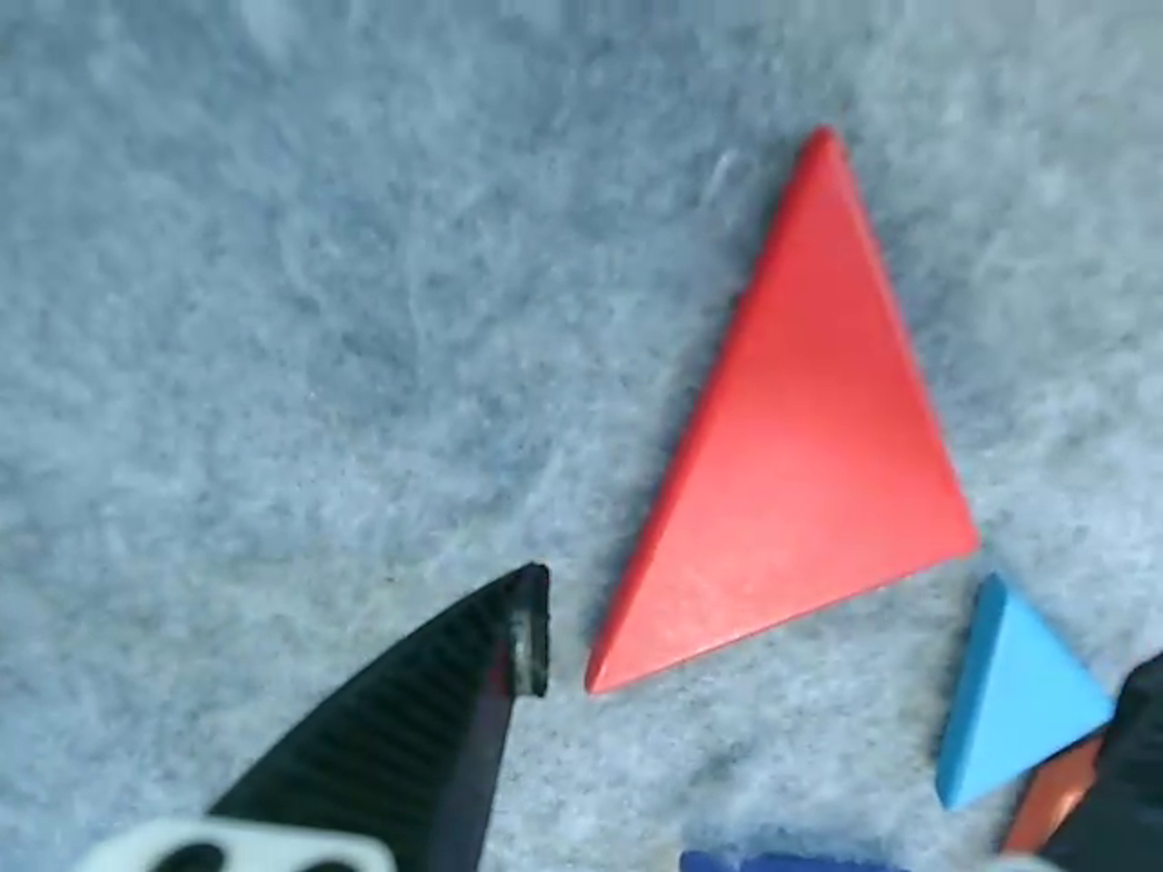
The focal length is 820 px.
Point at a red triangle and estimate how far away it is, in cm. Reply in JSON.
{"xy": [813, 491], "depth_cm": 12.8}
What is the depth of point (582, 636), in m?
0.146
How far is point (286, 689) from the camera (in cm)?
15.0
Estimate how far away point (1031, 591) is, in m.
0.144
